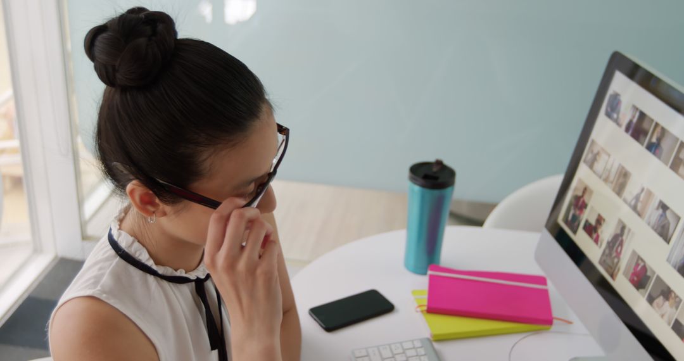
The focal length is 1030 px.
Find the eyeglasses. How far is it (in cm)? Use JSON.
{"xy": [257, 190], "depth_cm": 136.5}
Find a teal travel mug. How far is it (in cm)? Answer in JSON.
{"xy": [427, 213], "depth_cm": 161.9}
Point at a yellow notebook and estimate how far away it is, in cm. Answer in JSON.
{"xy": [467, 324], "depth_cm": 150.8}
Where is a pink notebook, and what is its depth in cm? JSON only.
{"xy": [489, 296], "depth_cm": 156.8}
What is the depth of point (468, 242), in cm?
176.4
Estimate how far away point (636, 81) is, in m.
1.375
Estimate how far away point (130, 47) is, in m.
1.267
